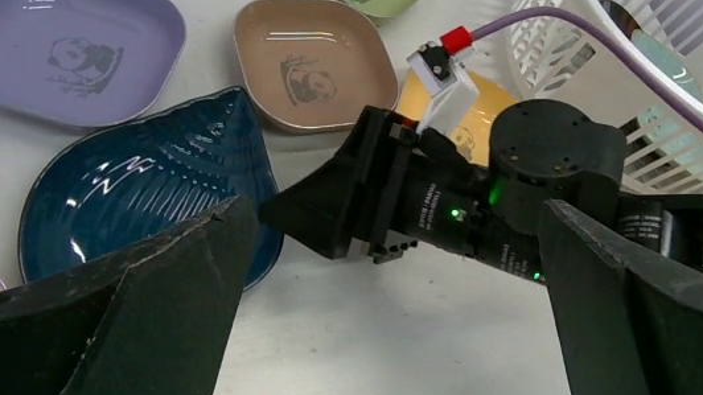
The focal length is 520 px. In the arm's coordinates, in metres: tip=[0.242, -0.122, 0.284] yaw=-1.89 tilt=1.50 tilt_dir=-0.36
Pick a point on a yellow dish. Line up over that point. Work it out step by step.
Yellow dish: at (471, 134)
Going straight down, the gripper lands at: (237, 378)
Error right in the image: about 0.190 m
Error up in the image: about 0.253 m
Image right, in the arm's axes = (cos(yaw), sin(yaw)) = (cos(-1.89), sin(-1.89)) = (-0.314, -0.949)
Image up, in the arm's axes = (-sin(yaw), cos(yaw)) = (0.949, -0.314)
Move = error right * image right + error up * image up = 0.190 * (-0.314, -0.949) + 0.253 * (0.949, -0.314) = (0.180, -0.260) m
Target = tip + move = (0.242, -0.122) + (0.180, -0.260) = (0.422, -0.382) m
Length of the move = sqrt(0.180^2 + (-0.260)^2) = 0.316 m
Lined up before moving (within 0.02 m)? 0.316 >= 0.02, so no
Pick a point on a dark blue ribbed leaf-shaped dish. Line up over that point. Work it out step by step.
Dark blue ribbed leaf-shaped dish: at (139, 176)
Going straight down, the gripper lands at: (237, 378)
Error right in the image: about -0.096 m
Error up in the image: about 0.126 m
Image right, in the arm's axes = (cos(yaw), sin(yaw)) = (cos(-1.89), sin(-1.89)) = (-0.314, -0.949)
Image up, in the arm's axes = (-sin(yaw), cos(yaw)) = (0.949, -0.314)
Move = error right * image right + error up * image up = -0.096 * (-0.314, -0.949) + 0.126 * (0.949, -0.314) = (0.150, 0.052) m
Target = tip + move = (0.242, -0.122) + (0.150, 0.052) = (0.392, -0.070) m
Length of the move = sqrt(0.150^2 + 0.052^2) = 0.159 m
Lined up before moving (within 0.02 m)? 0.159 >= 0.02, so no
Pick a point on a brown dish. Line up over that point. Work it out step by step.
Brown dish: at (315, 64)
Going straight down, the gripper lands at: (237, 378)
Error right in the image: about 0.017 m
Error up in the image: about 0.285 m
Image right, in the arm's axes = (cos(yaw), sin(yaw)) = (cos(-1.89), sin(-1.89)) = (-0.314, -0.949)
Image up, in the arm's axes = (-sin(yaw), cos(yaw)) = (0.949, -0.314)
Move = error right * image right + error up * image up = 0.017 * (-0.314, -0.949) + 0.285 * (0.949, -0.314) = (0.265, -0.106) m
Target = tip + move = (0.242, -0.122) + (0.265, -0.106) = (0.507, -0.228) m
Length of the move = sqrt(0.265^2 + (-0.106)^2) = 0.285 m
Lined up before moving (within 0.02 m)? 0.285 >= 0.02, so no
